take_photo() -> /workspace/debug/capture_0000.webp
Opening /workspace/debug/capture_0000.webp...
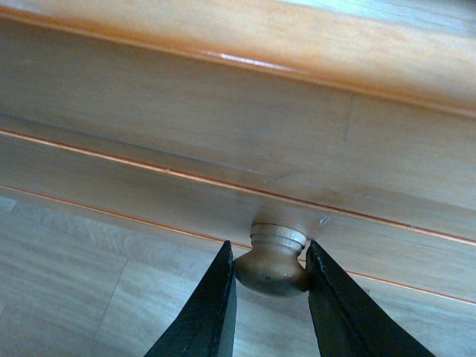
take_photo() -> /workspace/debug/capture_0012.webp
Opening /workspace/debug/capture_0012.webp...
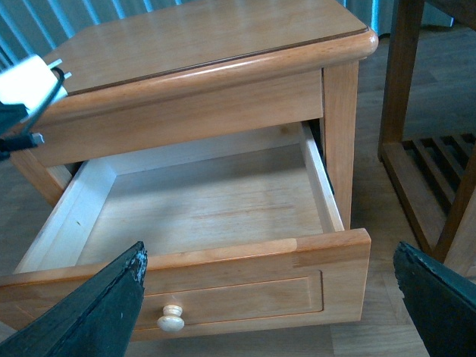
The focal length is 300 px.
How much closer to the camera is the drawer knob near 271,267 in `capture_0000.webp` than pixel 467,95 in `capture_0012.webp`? 93.3 cm.
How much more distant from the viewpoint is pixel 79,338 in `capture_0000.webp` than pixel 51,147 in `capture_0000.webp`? 29.4 cm.
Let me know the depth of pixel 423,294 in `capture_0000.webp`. 12.6 cm.
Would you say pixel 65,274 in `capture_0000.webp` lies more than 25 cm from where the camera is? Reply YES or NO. YES.
